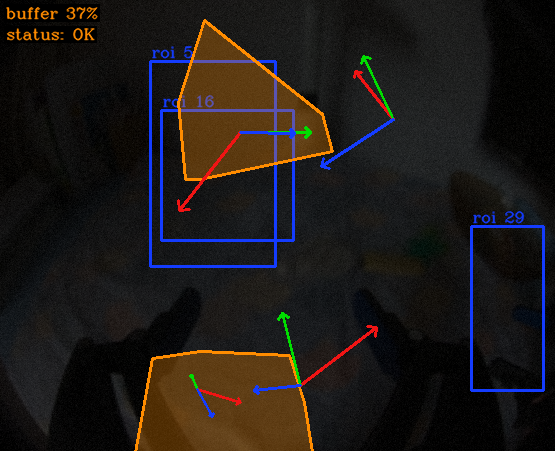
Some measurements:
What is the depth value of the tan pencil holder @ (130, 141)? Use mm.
352 millimeters.
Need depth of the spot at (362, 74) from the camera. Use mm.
289 millimeters.
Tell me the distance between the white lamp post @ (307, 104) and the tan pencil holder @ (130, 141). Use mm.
368 millimeters.
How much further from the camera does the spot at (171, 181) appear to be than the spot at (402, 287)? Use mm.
147 millimeters.
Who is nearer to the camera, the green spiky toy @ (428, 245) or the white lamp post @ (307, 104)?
The green spiky toy.
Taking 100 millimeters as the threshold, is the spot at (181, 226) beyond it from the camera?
Yes.
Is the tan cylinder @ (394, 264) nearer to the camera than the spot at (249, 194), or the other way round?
The tan cylinder @ (394, 264).
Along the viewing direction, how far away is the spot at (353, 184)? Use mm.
319 millimeters.
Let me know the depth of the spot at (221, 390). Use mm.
123 millimeters.
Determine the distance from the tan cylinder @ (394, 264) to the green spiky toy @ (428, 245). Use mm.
65 millimeters.
